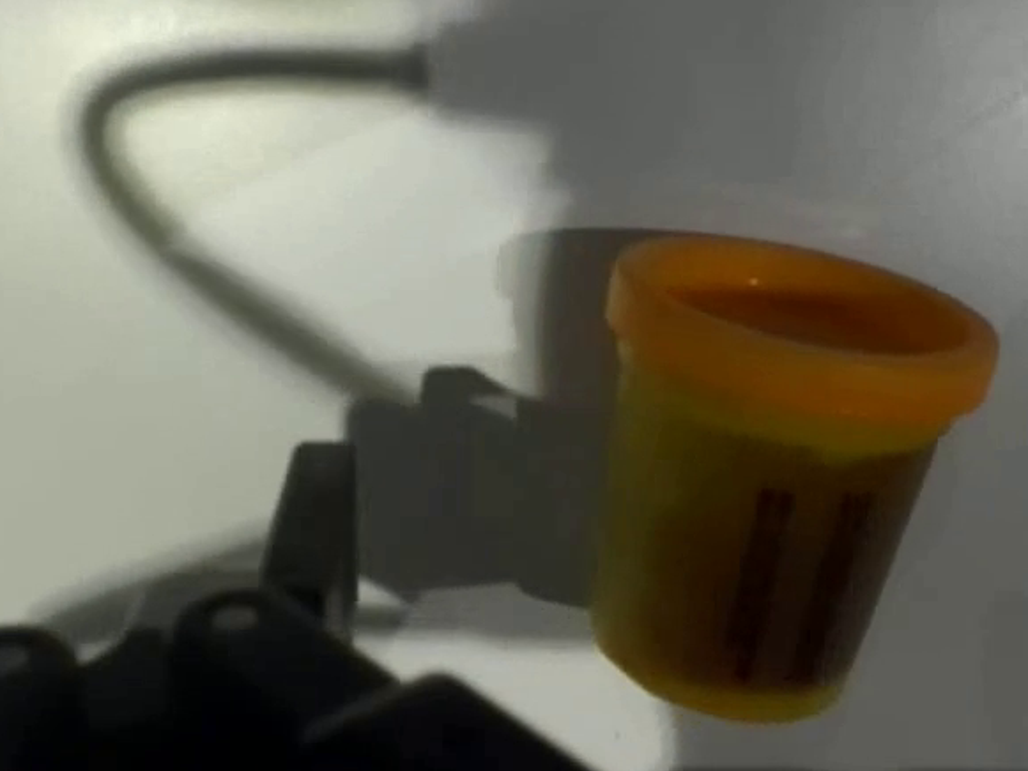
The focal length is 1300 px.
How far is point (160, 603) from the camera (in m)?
0.214
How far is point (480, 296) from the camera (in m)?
0.202
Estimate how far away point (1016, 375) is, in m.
0.202
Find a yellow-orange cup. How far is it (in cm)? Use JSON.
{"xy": [805, 363], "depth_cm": 15.8}
